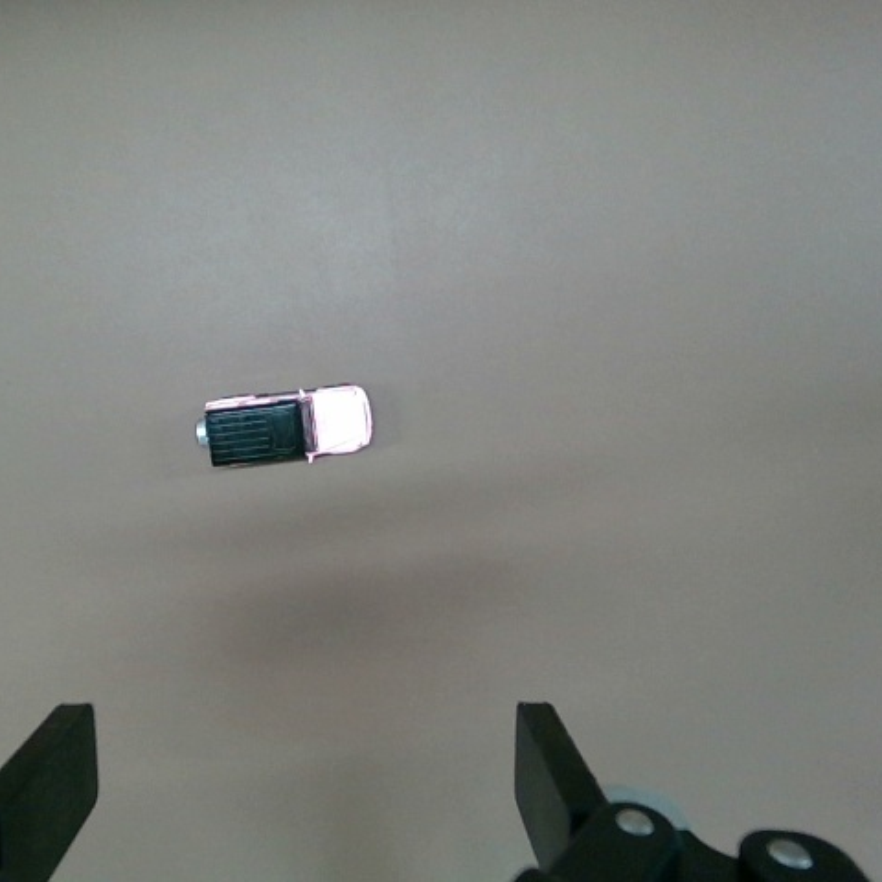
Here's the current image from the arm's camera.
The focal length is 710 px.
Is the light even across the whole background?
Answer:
No, there are brighter patches and soft shadows
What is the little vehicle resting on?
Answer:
A plain greyish surface
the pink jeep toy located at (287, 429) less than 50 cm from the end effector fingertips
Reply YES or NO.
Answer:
YES.
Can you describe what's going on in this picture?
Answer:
A small toy car with a pale pink hood and a dark roof sits on a plain grey-beige surface, seen from above. Two dark gripper fingers reach in from the bottom edge, spread apart. Nothing else is lying on the surface.
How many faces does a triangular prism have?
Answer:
Five
